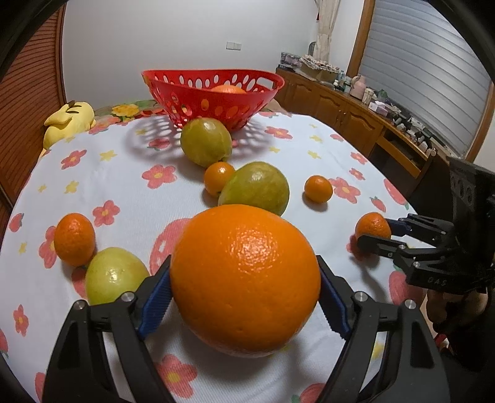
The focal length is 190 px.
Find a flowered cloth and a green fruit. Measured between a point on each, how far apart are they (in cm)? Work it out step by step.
Flowered cloth: pixel (126, 174), depth ≈ 20.1 cm
Green fruit: pixel (258, 185), depth ≈ 14.4 cm
Offset in the image plane ≈ 16.1 cm
Depth offset = 20.1 - 14.4 = 5.7 cm
Distance = √(offset in the image plane² + depth offset²) = √(16.1² + 5.7²) = 17.1 cm
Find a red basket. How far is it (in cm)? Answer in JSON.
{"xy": [182, 93], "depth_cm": 19.2}
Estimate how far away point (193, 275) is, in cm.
7.4
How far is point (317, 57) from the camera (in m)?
1.495
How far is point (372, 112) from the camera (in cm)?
105.5
